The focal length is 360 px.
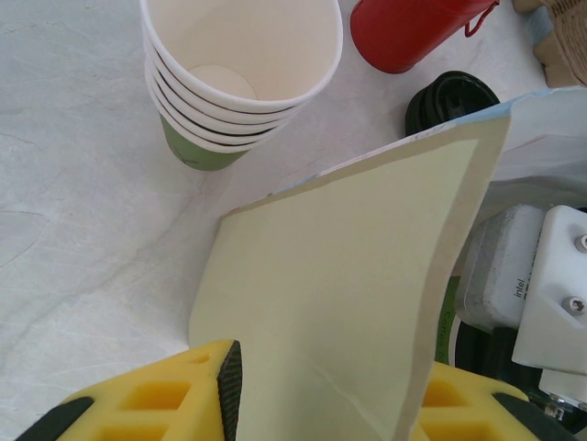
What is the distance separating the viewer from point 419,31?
0.325 meters

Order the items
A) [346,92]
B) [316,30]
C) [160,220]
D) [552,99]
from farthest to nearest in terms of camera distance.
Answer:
[346,92], [160,220], [316,30], [552,99]

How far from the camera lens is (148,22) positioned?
0.137m

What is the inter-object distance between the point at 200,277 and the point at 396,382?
0.257 m

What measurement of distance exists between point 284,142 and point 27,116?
8.14 inches

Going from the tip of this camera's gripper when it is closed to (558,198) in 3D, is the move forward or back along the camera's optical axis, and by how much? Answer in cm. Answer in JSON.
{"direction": "forward", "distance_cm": 3.1}

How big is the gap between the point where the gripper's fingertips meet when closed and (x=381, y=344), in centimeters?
3.3

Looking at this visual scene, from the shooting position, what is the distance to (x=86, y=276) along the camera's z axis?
272mm

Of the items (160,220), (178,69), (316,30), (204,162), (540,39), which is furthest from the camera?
(540,39)

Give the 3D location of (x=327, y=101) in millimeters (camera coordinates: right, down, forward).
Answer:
(40, -120, 360)

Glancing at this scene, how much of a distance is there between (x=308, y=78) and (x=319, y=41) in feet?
0.058

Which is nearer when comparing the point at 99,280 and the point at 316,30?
the point at 316,30

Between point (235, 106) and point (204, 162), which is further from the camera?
point (204, 162)

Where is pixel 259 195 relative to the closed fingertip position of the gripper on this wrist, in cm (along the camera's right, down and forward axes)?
(-2.7, -5.9, 23.1)

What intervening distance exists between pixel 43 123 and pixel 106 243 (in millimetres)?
104

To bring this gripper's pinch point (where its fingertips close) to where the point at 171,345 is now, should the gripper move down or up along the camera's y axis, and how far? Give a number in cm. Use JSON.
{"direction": "down", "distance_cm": 6.4}

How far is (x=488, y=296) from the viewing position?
0.107 m

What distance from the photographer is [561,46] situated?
0.425 m

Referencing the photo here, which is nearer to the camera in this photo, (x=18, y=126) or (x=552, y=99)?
(x=552, y=99)

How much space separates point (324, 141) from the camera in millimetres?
353

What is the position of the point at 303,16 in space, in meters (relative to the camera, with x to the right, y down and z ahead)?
(0.007, -0.103, 0.180)

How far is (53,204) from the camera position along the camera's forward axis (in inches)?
10.62

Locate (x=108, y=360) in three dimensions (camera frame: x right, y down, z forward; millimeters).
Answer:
(-136, 105, 270)

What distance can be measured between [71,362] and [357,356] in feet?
0.884

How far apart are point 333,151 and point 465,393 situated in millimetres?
310

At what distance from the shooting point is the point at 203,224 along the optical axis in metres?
0.305

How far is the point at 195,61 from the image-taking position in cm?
23.7
